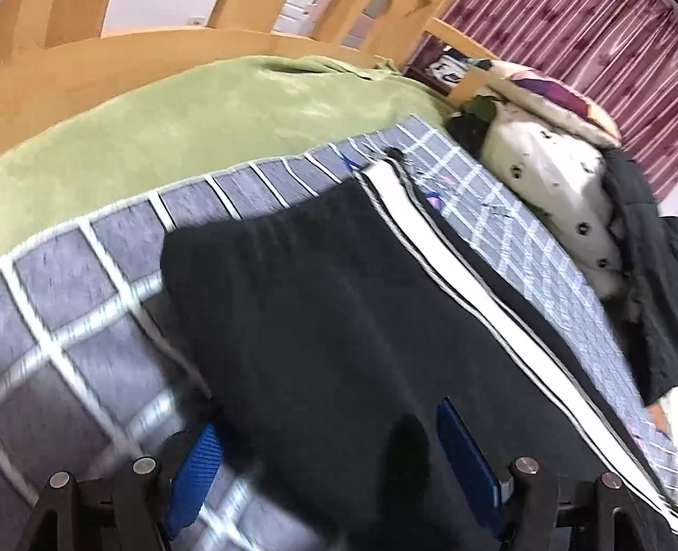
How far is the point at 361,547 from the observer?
3.42 inches

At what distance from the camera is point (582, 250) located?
19.36 inches

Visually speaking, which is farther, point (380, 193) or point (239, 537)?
point (380, 193)

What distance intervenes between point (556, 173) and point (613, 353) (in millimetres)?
336

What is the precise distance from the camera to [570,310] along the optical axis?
368 mm

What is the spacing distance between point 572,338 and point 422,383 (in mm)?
301

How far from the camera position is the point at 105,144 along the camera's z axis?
141 millimetres

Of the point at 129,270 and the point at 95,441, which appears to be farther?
the point at 129,270

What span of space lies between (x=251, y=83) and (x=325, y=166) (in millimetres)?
154

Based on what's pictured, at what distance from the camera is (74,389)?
0.235 feet

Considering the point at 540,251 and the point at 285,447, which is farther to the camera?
the point at 540,251

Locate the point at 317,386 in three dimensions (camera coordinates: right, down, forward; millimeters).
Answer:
(-8, 39, 109)

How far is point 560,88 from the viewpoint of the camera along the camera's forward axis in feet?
1.525

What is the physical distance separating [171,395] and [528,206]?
0.663 m

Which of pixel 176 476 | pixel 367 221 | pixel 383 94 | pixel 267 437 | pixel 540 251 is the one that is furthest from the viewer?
pixel 383 94

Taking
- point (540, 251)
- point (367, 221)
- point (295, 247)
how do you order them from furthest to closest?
point (540, 251) > point (367, 221) > point (295, 247)

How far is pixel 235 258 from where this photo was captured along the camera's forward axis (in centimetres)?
12.3

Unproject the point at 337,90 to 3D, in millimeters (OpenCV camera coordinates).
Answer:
(-2, -271, 417)

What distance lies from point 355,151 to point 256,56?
0.635 ft

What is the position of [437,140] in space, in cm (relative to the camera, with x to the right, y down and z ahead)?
(14.3, -20.3, 43.5)

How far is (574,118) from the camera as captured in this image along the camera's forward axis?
47.3 centimetres

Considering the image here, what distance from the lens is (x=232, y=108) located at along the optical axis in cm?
25.2

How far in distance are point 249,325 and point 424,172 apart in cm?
32.7
